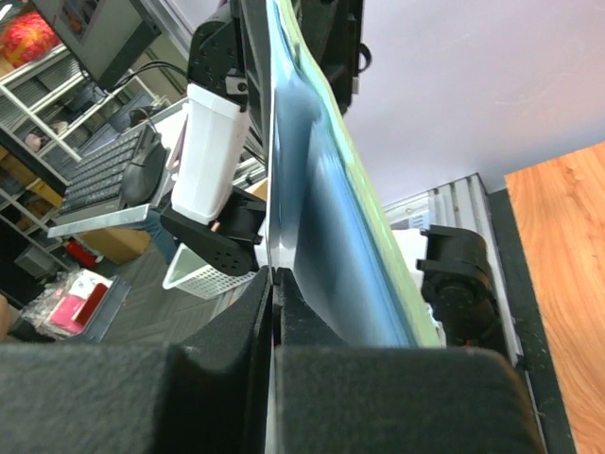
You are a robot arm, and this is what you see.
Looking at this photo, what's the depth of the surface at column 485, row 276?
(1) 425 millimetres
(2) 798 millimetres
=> 1
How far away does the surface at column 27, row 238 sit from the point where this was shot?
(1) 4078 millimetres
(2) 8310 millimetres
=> 1
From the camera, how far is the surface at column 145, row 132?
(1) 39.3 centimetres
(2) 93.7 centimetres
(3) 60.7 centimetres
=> 3
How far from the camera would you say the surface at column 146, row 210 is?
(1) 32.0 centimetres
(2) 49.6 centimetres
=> 2
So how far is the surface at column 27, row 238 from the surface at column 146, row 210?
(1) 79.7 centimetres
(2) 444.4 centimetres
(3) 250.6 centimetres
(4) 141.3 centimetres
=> 2
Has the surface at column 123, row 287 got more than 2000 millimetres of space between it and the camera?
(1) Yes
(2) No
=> 1
